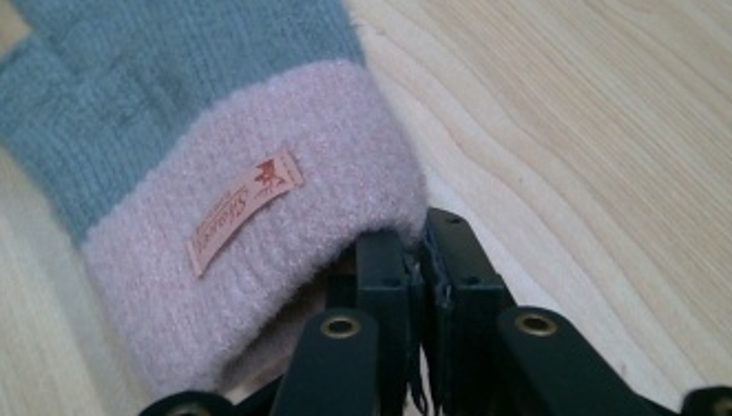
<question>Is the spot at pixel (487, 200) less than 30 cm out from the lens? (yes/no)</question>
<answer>Yes</answer>
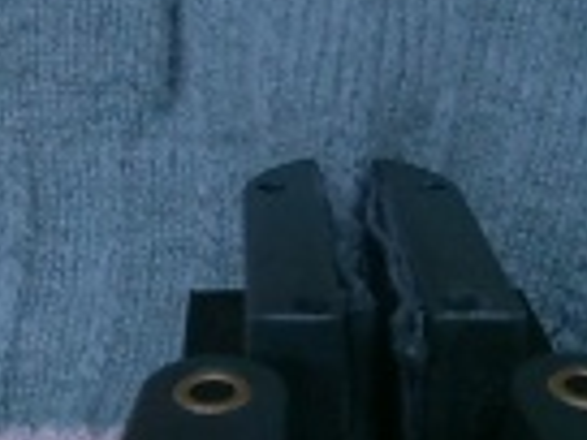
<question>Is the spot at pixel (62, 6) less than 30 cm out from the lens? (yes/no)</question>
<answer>Yes</answer>
